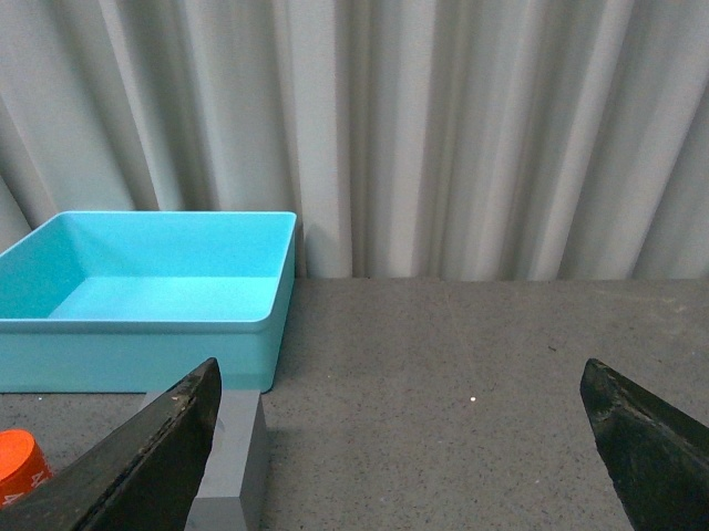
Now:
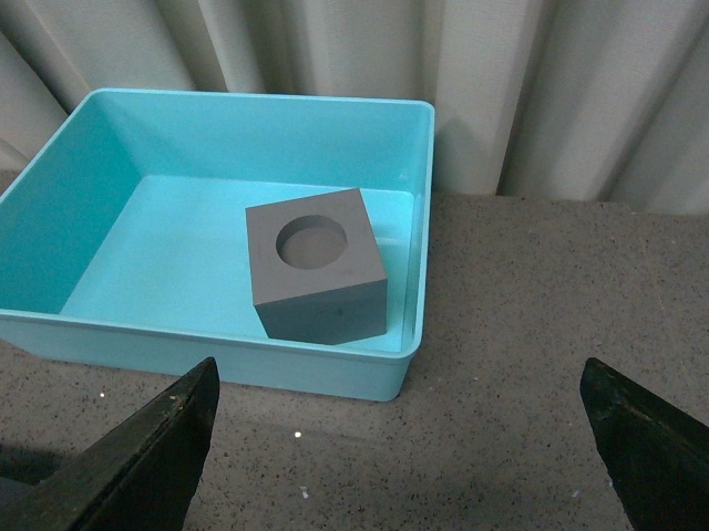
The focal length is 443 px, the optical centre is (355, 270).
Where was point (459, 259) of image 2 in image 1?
[321, 313]
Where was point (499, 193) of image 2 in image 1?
[353, 276]
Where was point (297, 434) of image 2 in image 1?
hidden
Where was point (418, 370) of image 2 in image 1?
[287, 375]
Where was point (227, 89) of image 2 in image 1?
[158, 210]
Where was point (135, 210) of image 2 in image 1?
[76, 299]
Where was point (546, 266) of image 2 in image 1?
[382, 312]
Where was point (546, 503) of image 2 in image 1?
[372, 440]
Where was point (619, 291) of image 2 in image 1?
[430, 322]
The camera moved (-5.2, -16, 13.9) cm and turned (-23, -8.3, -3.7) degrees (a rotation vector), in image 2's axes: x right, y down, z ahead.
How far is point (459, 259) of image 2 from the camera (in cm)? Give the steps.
Match in image 1: (321, 313)
Lens distortion: small
With the camera's turn undone = (321, 313) rotated by (23, 8.3, 3.7) degrees = (389, 130)
Disparity in y = 130 − 259 = -129 px
Pixels from centre = 130 − 270 = -140 px
Depth = (focal length × move down − pixels from centre × move ahead) ÷ disparity = (443 × (-16) − (-140) × 13.9) ÷ (-129) = (-7088 − (-1946)) ÷ (-129) = -5142 ÷ (-129) = 39.9 cm
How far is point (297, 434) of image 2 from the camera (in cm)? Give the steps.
Match in image 1: hidden, so can't triangulate
Estimated depth ≈ 31.4 cm
